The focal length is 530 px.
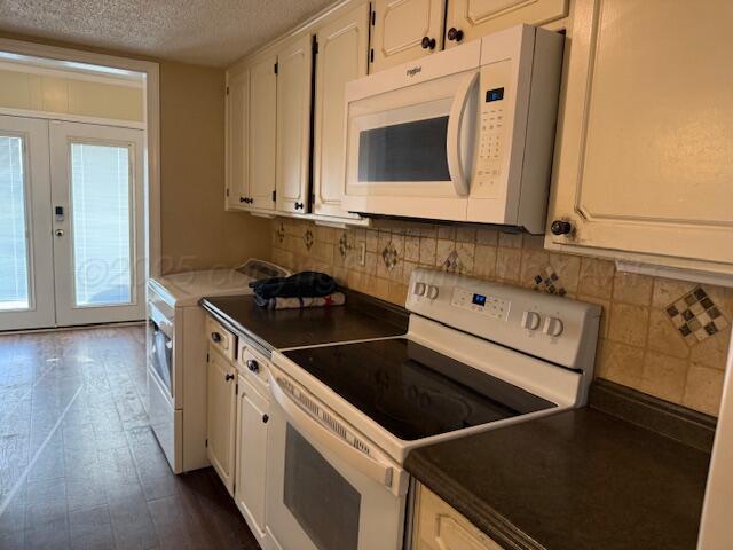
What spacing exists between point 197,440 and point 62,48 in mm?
2178

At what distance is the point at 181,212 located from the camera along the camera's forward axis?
3215mm

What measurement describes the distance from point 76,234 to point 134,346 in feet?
4.17

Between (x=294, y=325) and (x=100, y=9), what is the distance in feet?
5.25

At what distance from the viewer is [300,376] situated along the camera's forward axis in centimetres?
155

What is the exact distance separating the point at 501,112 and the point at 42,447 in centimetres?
285

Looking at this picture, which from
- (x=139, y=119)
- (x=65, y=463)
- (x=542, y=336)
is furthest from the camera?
(x=139, y=119)

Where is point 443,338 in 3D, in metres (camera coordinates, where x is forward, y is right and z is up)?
(1.80, 0.26, -0.22)

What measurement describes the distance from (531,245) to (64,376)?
356cm

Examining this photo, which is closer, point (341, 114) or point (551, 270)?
point (551, 270)

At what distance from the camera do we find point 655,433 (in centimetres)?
125

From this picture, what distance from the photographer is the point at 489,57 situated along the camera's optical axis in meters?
1.21

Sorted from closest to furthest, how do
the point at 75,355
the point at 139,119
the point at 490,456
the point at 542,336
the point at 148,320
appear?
the point at 490,456
the point at 542,336
the point at 148,320
the point at 75,355
the point at 139,119

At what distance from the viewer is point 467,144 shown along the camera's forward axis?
127cm

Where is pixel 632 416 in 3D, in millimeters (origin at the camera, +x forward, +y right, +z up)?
(1300, 654, -347)

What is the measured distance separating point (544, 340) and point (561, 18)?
0.79 metres

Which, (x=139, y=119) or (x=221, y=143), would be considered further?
(x=139, y=119)

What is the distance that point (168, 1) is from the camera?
214 cm

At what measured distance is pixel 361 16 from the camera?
1.88 meters

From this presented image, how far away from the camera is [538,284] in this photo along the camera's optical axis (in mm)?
1577

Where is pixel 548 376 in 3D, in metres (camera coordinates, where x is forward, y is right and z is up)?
(1.43, 0.49, -0.27)

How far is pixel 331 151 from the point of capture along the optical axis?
6.93 feet

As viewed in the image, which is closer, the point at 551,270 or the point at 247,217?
the point at 551,270
